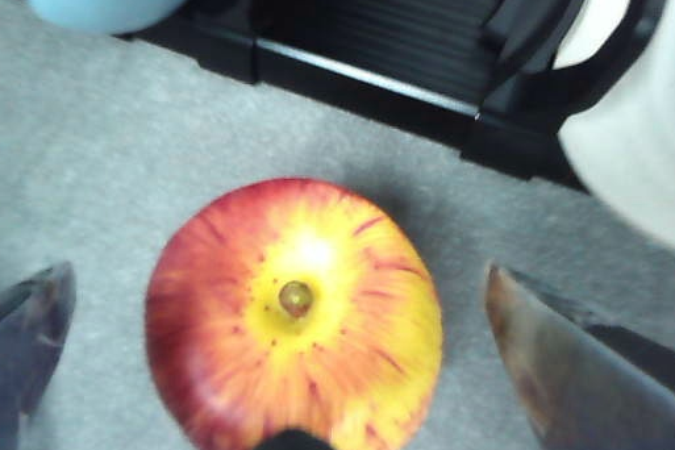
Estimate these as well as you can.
Question: For alignment with the beige plate at <642, 138>, would you move the gripper left or right?
Answer: Right

Question: How far ahead, along the approach direction, is the beige plate at <642, 138> from the gripper fingers (cm)? No need to be exact.
Answer: 3 centimetres

